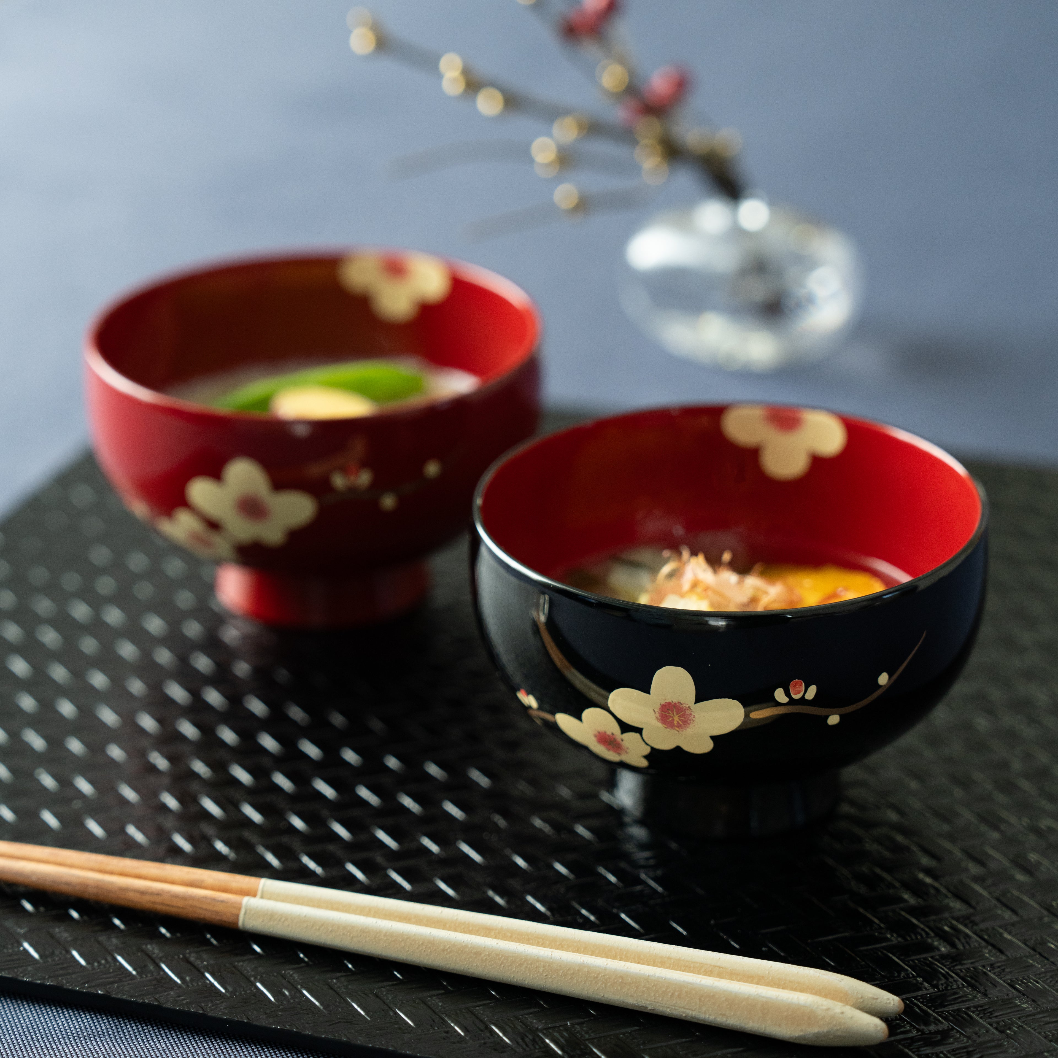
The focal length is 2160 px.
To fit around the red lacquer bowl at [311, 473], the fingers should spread 115 mm.
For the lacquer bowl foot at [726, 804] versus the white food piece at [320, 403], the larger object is the lacquer bowl foot.
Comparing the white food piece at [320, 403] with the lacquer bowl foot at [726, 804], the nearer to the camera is the lacquer bowl foot.
